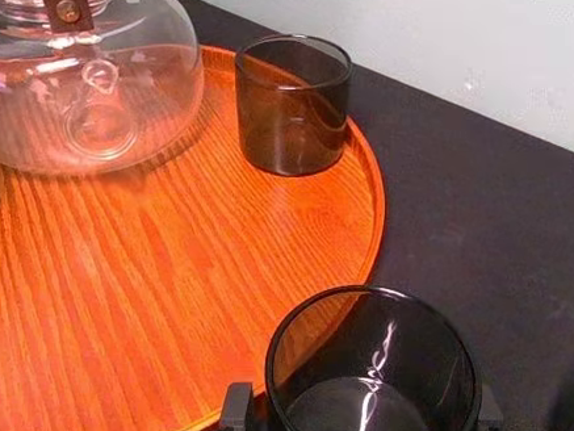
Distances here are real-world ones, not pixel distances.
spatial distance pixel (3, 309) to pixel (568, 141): 36 centimetres.
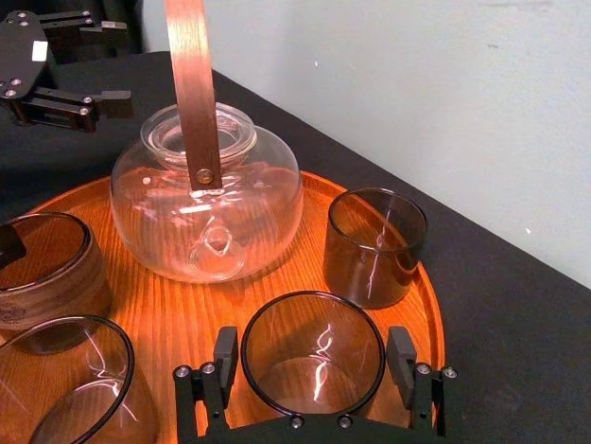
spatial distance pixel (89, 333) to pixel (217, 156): 11 centimetres.
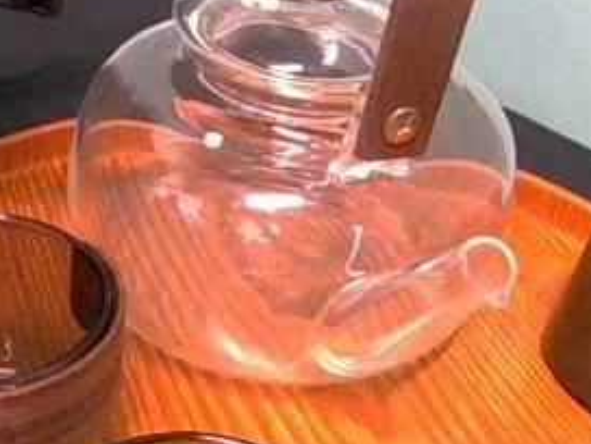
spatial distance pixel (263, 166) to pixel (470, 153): 7 centimetres.
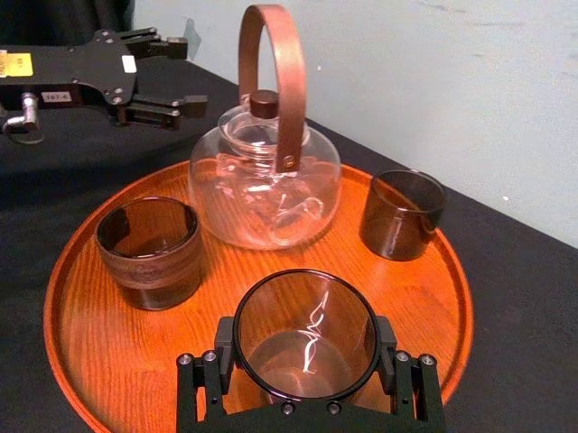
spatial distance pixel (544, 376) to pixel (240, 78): 34 centimetres.
